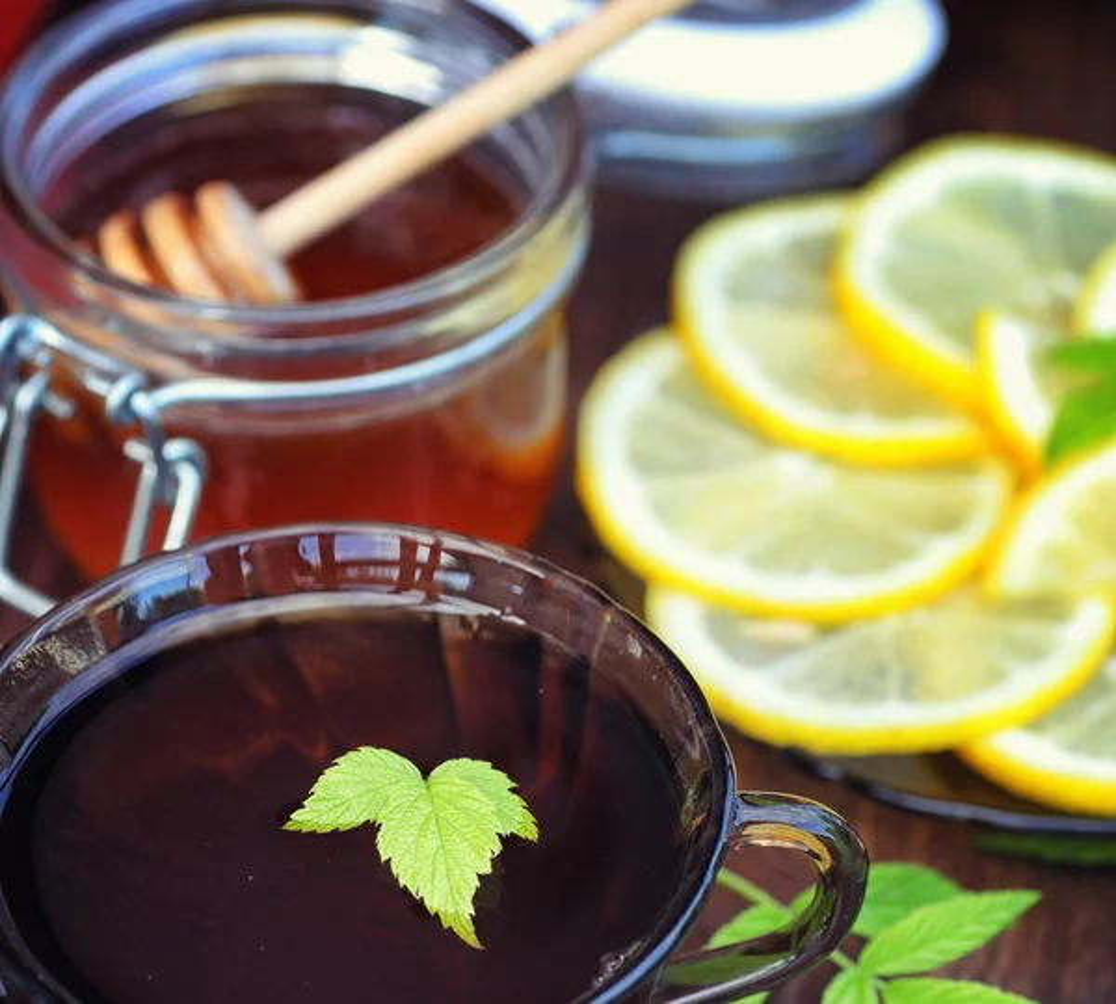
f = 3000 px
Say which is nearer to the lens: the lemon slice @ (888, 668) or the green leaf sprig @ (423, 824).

The green leaf sprig.

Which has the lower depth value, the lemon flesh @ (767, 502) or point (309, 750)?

Point (309, 750).

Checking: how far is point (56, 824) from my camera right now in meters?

0.304 metres.

